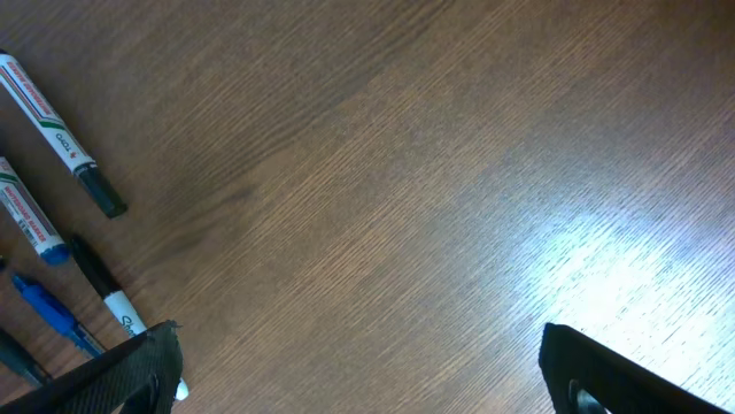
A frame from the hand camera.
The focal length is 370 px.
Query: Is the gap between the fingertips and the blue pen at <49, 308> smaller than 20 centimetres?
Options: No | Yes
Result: No
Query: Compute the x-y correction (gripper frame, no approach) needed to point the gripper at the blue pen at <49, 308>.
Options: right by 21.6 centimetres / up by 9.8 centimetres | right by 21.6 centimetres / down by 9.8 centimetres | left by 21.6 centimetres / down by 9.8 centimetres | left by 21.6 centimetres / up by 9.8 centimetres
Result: left by 21.6 centimetres / down by 9.8 centimetres
